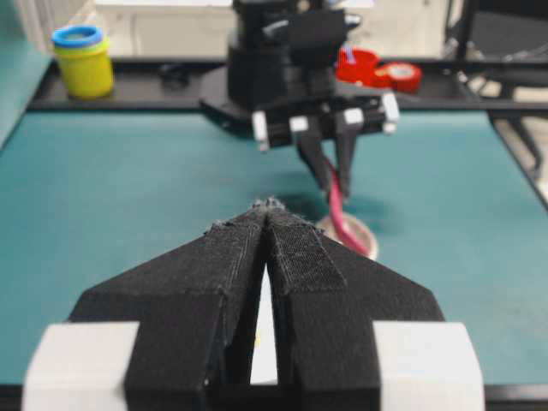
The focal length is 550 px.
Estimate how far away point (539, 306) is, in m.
0.468
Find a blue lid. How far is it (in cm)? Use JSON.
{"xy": [62, 41], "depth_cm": 73.3}
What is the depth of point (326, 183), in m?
0.503
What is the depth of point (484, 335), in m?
0.444
